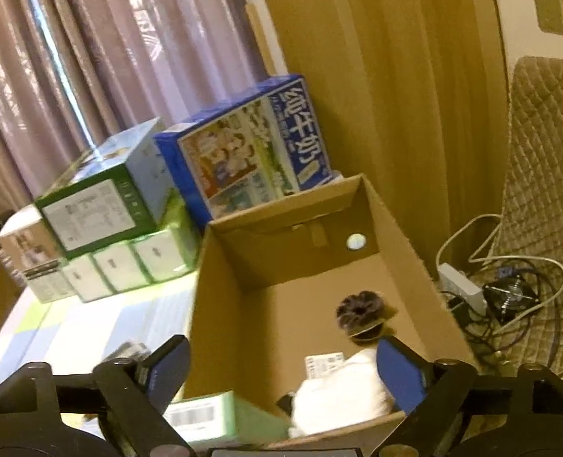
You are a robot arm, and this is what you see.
nearer the camera? the spot at (1, 66) or the spot at (553, 213)
=> The spot at (553, 213).
Estimate how far from the lens the spot at (84, 58) is. Give it in centimeters. A rough figure will do.
=> 135 centimetres.
How far from the camera would you say the spot at (40, 25) is? Give it in centimeters. A rough figure will do.
=> 124 centimetres.
